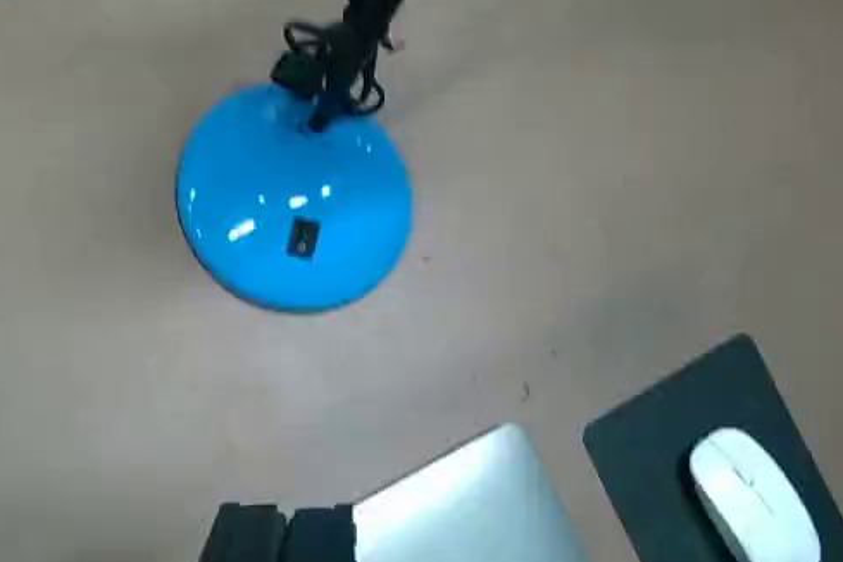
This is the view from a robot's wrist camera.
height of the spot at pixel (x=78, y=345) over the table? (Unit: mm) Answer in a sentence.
Measured up from the table, the spot at pixel (x=78, y=345) is at 0 mm.
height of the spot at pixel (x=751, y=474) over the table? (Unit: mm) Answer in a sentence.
Relative to the table, the height of the spot at pixel (x=751, y=474) is 23 mm.
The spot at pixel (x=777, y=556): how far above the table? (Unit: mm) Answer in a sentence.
Measured up from the table, the spot at pixel (x=777, y=556) is at 22 mm.
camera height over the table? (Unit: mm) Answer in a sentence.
The lens's height over the table is 364 mm.
